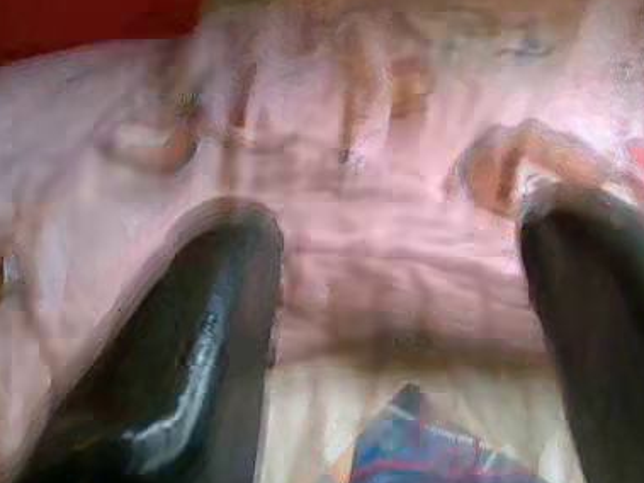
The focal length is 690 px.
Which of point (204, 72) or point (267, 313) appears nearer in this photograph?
point (267, 313)

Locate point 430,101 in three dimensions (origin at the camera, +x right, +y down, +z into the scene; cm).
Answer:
(12.4, -16.2, 79.0)

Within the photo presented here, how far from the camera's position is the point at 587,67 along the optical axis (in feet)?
2.913

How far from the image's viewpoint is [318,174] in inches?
23.90

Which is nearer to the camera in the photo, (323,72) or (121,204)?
(121,204)

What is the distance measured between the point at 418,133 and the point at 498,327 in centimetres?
29.2

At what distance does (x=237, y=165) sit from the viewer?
598mm

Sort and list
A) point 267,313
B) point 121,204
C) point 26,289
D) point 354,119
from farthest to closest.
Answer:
point 354,119 → point 121,204 → point 26,289 → point 267,313

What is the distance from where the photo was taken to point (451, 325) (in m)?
0.509

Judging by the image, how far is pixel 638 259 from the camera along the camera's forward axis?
6.8cm

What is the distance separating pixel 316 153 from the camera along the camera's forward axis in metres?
0.628

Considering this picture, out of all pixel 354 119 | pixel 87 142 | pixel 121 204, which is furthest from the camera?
pixel 354 119

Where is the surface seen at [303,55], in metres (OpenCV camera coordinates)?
(-0.023, -0.219, 0.823)

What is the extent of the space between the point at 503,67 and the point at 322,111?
282 mm

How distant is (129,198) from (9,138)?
0.453 feet

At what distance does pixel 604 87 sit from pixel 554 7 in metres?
0.212

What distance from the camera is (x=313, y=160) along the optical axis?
0.621 meters

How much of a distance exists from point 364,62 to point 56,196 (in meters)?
0.437

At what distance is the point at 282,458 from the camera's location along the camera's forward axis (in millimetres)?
437

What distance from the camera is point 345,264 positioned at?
20.41 inches

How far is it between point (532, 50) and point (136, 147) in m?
0.585

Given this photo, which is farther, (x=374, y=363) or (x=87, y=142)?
(x=87, y=142)

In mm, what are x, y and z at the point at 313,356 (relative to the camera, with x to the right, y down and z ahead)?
(-7, 85, 502)
